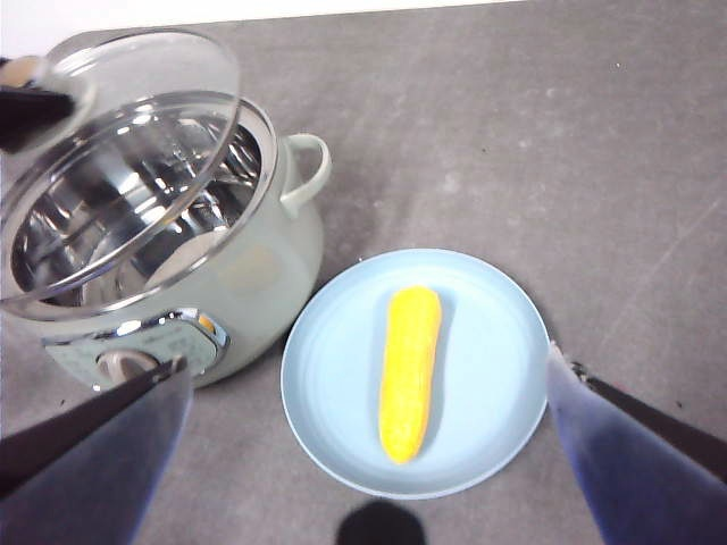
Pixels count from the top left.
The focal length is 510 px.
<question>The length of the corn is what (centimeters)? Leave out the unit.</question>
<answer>13.3</answer>
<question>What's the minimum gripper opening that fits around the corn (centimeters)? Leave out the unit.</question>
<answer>3.7</answer>
